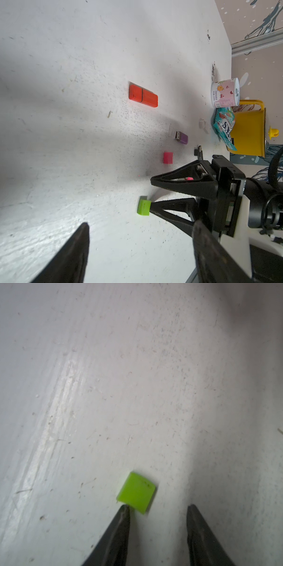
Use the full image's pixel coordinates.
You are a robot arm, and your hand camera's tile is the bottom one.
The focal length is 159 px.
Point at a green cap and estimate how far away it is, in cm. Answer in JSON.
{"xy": [136, 493], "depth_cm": 9.8}
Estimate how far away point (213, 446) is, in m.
0.118
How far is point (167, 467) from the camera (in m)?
0.108
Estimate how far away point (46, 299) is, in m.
0.110
